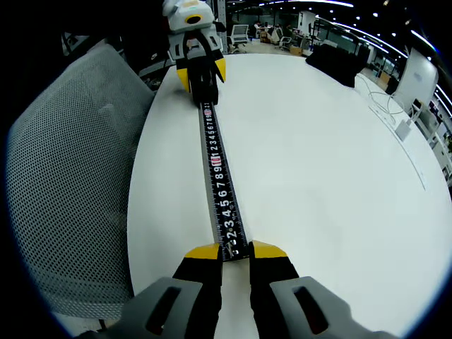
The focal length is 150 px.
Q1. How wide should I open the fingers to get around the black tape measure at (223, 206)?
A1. 2.7 centimetres.

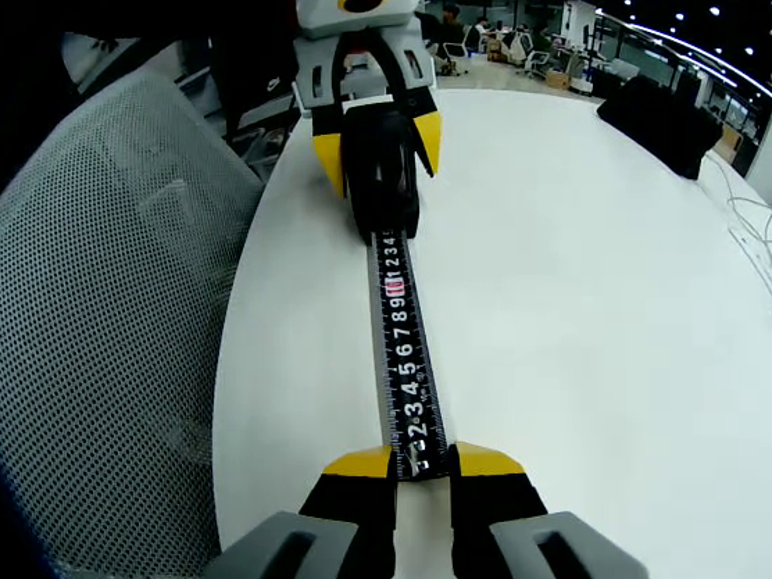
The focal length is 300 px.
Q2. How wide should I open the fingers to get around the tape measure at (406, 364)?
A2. 2.5 centimetres.

